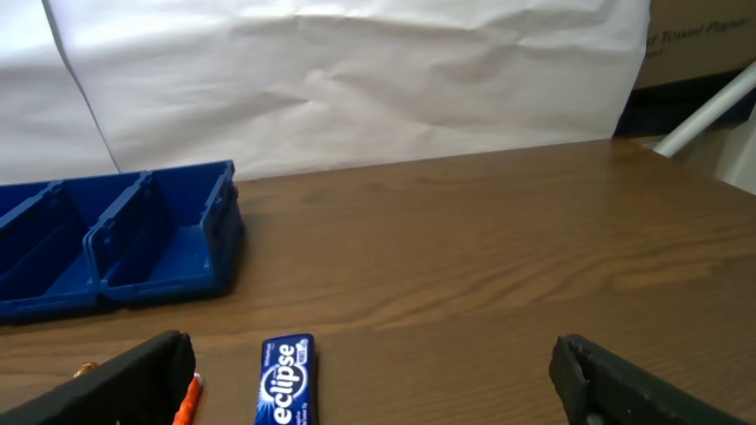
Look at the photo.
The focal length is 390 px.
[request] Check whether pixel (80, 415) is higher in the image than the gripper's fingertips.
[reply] no
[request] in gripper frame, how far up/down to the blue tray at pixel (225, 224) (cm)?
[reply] down: 12.4 cm
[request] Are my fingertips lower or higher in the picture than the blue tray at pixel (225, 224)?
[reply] lower
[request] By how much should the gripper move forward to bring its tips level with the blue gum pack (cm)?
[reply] 10.3 cm
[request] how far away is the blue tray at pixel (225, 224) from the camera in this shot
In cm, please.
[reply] 40.1 cm
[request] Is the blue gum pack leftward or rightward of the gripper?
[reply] left
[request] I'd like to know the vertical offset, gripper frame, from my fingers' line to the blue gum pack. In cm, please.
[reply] down: 14.8 cm
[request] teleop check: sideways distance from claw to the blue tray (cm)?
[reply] left: 16.2 cm
